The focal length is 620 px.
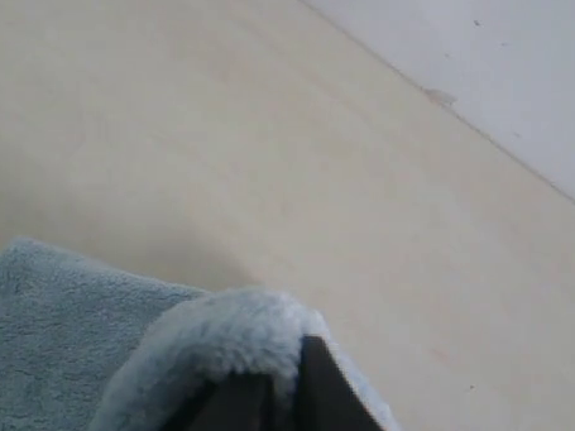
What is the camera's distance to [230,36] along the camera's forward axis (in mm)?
431

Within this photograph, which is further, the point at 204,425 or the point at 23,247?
the point at 23,247

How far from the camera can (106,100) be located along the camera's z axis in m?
0.374

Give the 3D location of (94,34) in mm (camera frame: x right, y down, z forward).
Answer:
(-122, -114, 395)

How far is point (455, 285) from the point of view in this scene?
1.269 feet

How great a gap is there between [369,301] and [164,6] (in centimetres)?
24.1

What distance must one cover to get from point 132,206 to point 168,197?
0.070 ft

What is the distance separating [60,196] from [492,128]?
0.302 m

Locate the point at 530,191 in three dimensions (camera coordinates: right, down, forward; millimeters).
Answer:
(173, -17, 448)

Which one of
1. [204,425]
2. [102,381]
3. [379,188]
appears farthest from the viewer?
[379,188]

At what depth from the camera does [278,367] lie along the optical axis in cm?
10.2

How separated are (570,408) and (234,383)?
1.094 ft

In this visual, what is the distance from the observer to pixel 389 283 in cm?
37.2

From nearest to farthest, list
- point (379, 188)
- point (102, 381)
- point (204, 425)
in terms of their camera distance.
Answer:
point (204, 425) < point (102, 381) < point (379, 188)

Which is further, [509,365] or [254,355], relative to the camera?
[509,365]

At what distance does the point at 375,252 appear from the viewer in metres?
0.380

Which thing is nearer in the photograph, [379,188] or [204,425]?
[204,425]

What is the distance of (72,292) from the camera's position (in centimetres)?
30.7

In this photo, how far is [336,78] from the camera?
0.443 meters

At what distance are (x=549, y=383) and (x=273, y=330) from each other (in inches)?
12.54

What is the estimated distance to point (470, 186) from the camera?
17.00 inches

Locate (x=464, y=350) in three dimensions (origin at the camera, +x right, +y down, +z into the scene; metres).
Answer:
(0.103, 0.079, 0.365)

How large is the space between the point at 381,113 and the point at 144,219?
7.47 inches
